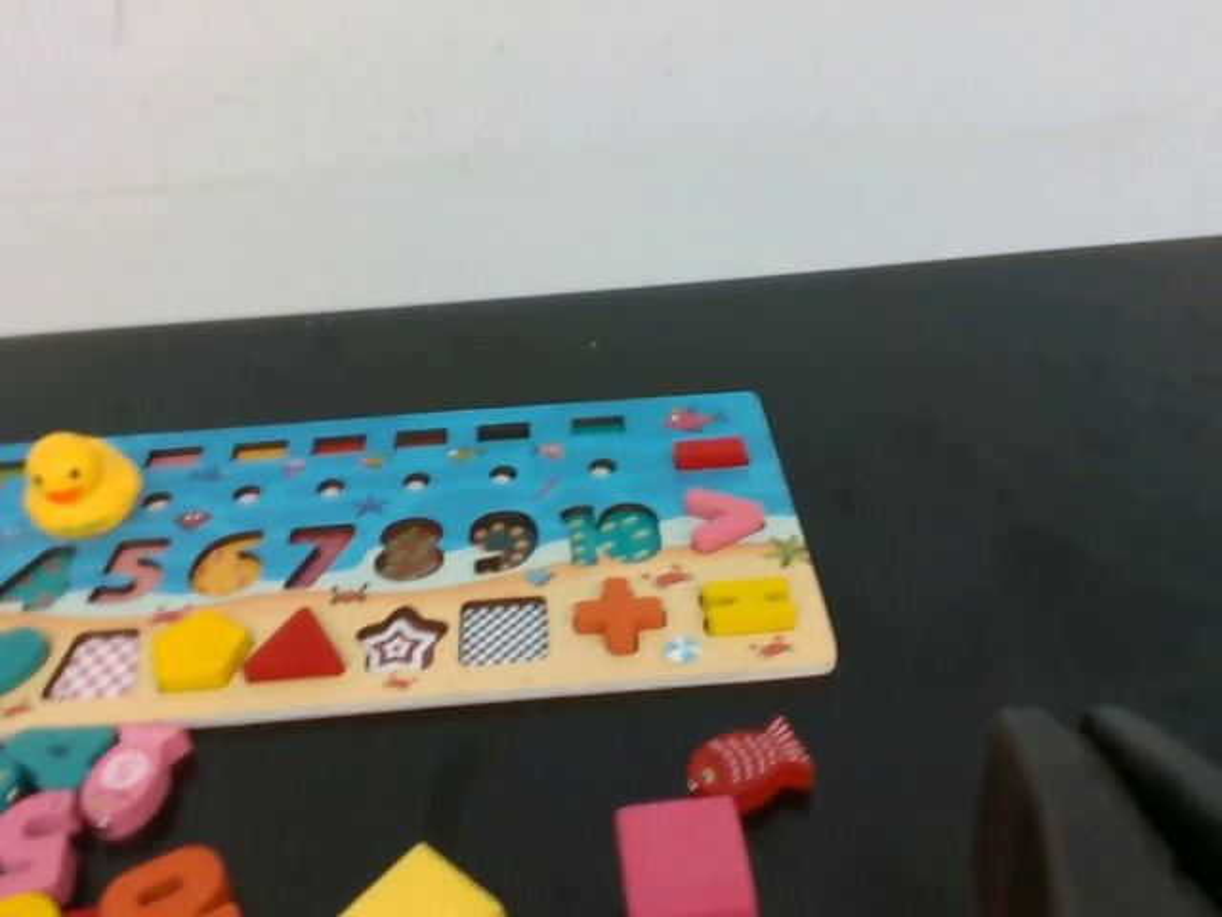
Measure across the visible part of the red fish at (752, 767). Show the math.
Physical size ≈ 4.1 cm
Edge pixels: (692, 790), (805, 748)
Size in pixels = sqrt((805 - 692)^2 + (790 - 748)^2) = 121 px
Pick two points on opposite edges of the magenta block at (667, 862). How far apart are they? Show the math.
Physical size ≈ 3.7 cm
Edge pixels: (620, 868), (747, 854)
Size in pixels = sqrt((747 - 620)^2 + (868 - 854)^2) = 128 px
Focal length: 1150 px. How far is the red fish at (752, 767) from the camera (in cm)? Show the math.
Depth = focal length * physical size / size in pixels = 1150 * 4.1 / 121 = 39.0 cm
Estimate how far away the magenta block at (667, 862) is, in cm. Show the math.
Depth = focal length * physical size / size in pixels = 1150 * 3.7 / 128 = 33.2 cm
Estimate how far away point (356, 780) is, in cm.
40.8
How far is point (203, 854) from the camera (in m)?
0.37
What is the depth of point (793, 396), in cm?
59.3
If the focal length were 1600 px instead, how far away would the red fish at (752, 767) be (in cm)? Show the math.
Depth = focal length * physical size / size in pixels = 1600 * 4.1 / 121 = 54.2 cm
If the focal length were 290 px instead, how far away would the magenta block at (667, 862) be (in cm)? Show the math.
Depth = focal length * physical size / size in pixels = 290 * 3.7 / 128 = 8.4 cm
